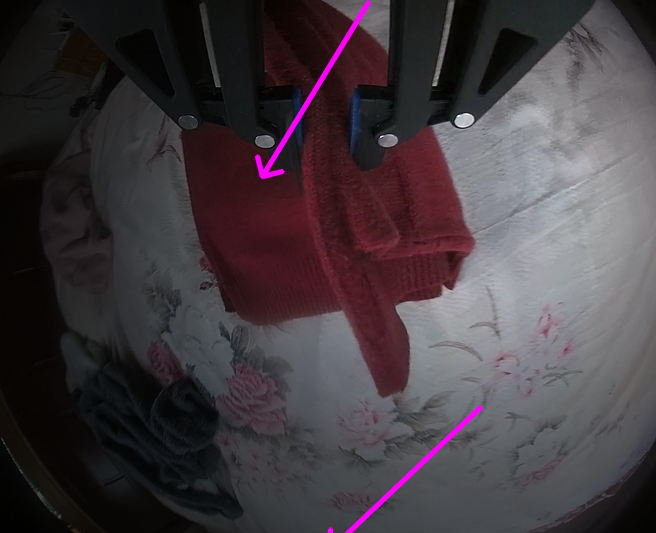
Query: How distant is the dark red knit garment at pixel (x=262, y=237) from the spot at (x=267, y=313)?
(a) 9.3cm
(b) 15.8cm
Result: a
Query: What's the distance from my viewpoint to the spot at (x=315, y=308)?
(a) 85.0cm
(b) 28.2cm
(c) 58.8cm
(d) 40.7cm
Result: b
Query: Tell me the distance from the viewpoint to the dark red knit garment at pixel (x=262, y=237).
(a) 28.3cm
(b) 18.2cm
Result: a
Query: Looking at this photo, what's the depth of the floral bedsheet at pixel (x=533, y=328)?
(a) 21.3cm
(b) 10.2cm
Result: a
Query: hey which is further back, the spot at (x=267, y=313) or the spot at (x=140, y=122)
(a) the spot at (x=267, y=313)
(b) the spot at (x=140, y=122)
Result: b
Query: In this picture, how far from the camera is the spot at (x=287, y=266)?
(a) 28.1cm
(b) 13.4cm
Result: a
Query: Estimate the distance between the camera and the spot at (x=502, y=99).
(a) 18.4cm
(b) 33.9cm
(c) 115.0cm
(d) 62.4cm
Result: a
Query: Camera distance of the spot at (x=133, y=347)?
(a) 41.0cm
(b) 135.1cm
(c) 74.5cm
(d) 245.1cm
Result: a
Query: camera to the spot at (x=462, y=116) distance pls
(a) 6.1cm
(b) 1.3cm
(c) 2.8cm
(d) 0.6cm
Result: a
